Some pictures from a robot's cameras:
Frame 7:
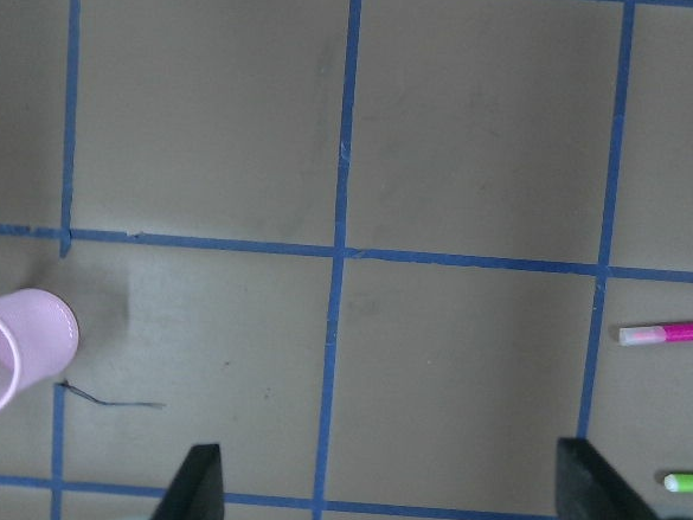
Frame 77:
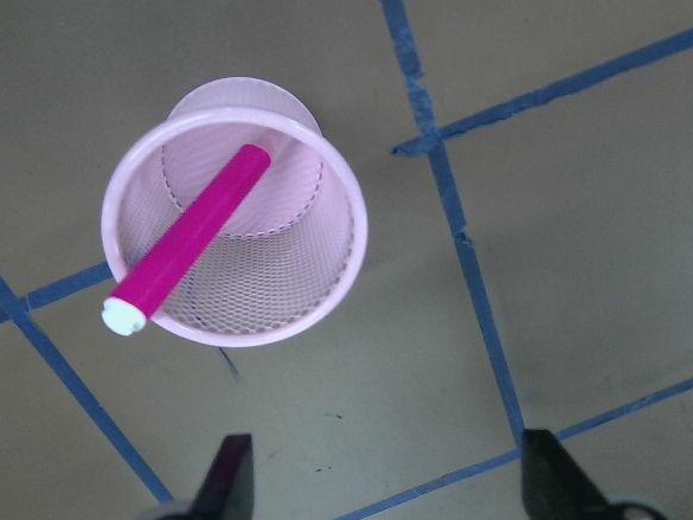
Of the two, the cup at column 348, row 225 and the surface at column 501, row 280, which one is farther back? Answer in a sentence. Between the cup at column 348, row 225 and the surface at column 501, row 280, the one lying at greater depth is the surface at column 501, row 280.
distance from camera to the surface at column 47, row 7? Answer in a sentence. The camera's distance to the surface at column 47, row 7 comes out to 23.5 cm.
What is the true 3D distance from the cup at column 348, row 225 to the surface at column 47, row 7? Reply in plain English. Straight-line distance, the cup at column 348, row 225 to the surface at column 47, row 7: 16.3 cm.
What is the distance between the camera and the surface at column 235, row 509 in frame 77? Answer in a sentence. The camera's distance to the surface at column 235, row 509 in frame 77 comes out to 12.5 cm.
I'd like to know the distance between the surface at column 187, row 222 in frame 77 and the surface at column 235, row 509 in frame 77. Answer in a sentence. The surface at column 187, row 222 in frame 77 and the surface at column 235, row 509 in frame 77 are 11.0 cm apart.
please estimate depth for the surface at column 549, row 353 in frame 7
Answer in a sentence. Measured from the camera, the surface at column 549, row 353 in frame 7 is 50.5 cm away.
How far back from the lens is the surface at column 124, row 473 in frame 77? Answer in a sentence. From where the picture was taken, the surface at column 124, row 473 in frame 77 is about 35.4 cm away.
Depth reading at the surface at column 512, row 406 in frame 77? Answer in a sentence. Looking through the camera, the surface at column 512, row 406 in frame 77 is about 38.0 cm away.
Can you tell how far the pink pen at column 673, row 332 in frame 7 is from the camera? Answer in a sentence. The pink pen at column 673, row 332 in frame 7 is at a depth of 49.1 cm.
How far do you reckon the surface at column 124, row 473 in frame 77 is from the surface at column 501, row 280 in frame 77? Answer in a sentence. In the real scene, the surface at column 124, row 473 in frame 77 and the surface at column 501, row 280 in frame 77 are separated by 26.7 cm, point to point.
